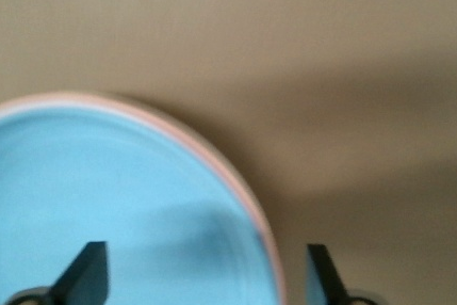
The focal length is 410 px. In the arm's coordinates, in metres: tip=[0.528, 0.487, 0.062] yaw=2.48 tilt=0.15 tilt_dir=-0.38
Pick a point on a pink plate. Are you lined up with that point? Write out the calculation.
Pink plate: pixel (232, 174)
Going straight down, the gripper lands at: (226, 218)
Error right in the image ≈ 0.003 m
Error up in the image ≈ 0.021 m
Image right, in the arm's axes = (cos(yaw), sin(yaw)) = (cos(2.48), sin(2.48)) = (-0.789, 0.614)
Image up, in the arm's axes = (-sin(yaw), cos(yaw)) = (-0.614, -0.789)
Move = error right × image right + error up × image up = 0.003 × (-0.789, 0.614) + 0.021 × (-0.614, -0.789) = (-0.015, -0.015) m
Target = tip + move = (0.528, 0.487) + (-0.015, -0.015) = (0.513, 0.472) m
Distance to move = √((-0.015)² + (-0.015)²) = 0.021 m
Lined up (within 0.02 m)? 0.021 ≥ 0.02, so no
